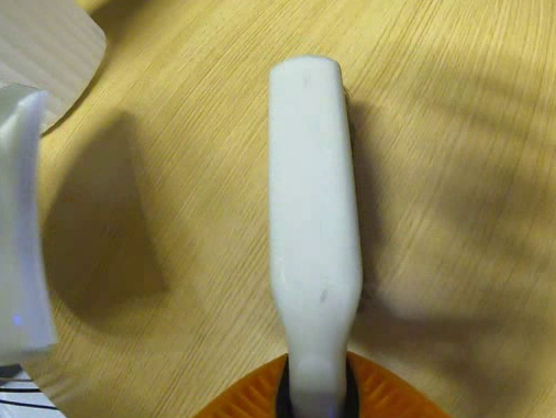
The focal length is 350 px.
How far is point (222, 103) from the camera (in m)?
0.225
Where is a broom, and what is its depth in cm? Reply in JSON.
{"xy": [313, 194], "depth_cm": 11.5}
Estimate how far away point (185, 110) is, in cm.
23.2
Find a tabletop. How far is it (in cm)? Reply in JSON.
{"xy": [533, 183], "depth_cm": 16.6}
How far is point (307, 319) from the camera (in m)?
0.105
